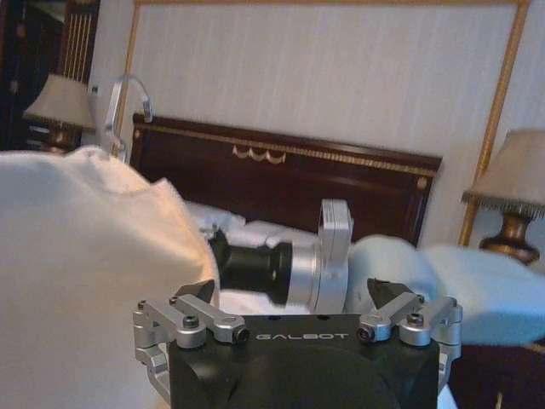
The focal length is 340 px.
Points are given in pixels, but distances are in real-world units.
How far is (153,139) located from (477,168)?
1.937 m

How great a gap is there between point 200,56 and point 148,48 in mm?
448

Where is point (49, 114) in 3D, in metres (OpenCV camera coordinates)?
(-1.472, -0.620, 2.181)

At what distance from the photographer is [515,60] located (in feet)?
5.170

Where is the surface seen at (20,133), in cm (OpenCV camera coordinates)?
(-235.9, -70.5, 309.4)

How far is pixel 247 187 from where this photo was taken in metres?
2.028

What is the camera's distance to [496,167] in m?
1.373

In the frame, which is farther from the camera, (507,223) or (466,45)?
(466,45)

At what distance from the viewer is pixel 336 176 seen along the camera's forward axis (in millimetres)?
1824

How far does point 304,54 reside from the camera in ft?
6.366

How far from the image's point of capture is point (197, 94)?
2203 millimetres

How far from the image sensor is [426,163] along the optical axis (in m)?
1.650

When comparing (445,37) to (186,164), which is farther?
(186,164)

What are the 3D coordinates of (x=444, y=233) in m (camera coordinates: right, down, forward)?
(0.860, 0.126, 1.693)

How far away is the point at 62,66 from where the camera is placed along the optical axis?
8.600ft

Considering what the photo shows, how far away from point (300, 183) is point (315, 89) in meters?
0.547

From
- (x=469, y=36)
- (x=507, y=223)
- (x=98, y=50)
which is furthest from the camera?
(x=98, y=50)

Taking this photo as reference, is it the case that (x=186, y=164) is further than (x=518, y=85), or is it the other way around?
(x=186, y=164)

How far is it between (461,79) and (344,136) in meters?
0.631

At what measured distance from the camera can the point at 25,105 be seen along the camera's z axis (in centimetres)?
307.8

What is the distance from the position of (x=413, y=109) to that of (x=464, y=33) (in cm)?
42.3

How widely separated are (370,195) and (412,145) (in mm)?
340

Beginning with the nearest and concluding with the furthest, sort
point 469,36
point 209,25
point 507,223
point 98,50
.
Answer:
point 507,223 < point 469,36 < point 209,25 < point 98,50
